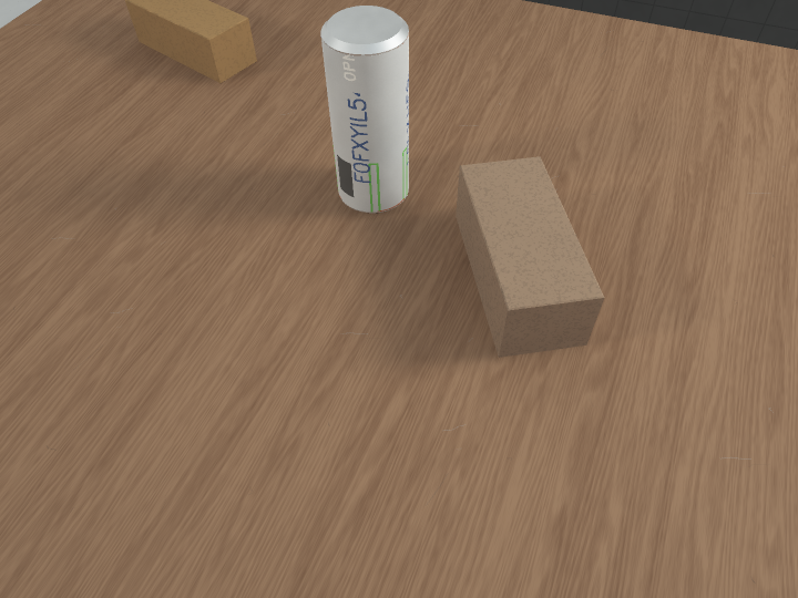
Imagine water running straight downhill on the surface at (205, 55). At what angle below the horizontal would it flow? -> Around 90 degrees
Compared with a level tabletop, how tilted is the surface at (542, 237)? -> Around 0 degrees
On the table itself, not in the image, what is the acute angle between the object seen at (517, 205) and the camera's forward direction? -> Around 8 degrees
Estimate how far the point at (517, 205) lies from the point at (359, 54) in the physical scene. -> Around 5.2 inches
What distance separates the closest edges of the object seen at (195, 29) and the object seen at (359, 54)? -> Around 6.9 inches
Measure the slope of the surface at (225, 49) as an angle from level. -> Around 90 degrees
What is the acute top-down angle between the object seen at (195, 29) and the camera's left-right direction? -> Around 38 degrees
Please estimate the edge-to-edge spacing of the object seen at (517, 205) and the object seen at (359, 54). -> Around 1.6 inches
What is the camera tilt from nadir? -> Around 39 degrees
